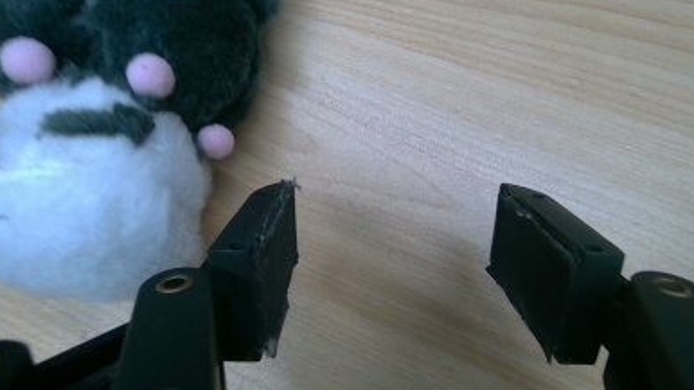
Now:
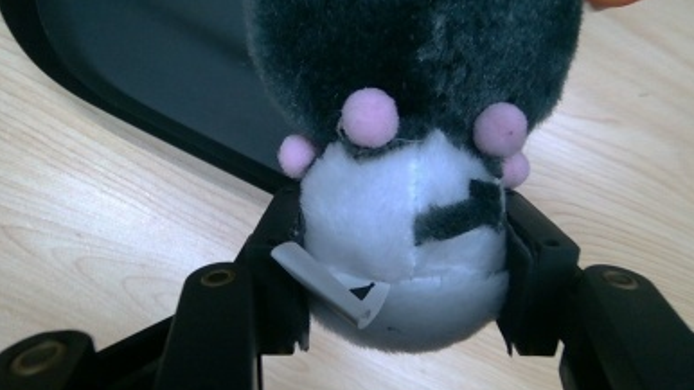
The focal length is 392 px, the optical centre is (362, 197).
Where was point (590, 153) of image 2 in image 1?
out of view
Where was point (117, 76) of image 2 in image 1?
out of view
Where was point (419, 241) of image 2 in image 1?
moved
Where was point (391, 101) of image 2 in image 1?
moved
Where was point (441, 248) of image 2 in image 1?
moved
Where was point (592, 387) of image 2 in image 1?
on the gripper
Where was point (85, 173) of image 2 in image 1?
out of view
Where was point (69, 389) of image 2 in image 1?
on the gripper
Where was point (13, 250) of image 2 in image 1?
out of view
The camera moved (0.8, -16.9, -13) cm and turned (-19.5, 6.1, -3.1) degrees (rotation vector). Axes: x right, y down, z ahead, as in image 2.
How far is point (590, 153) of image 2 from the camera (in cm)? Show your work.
Same point in image 1: out of view, so can't triangulate
Depth ≈ 25.1 cm
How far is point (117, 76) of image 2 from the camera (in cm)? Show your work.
Same point in image 1: out of view, so can't triangulate
Depth ≈ 22.8 cm
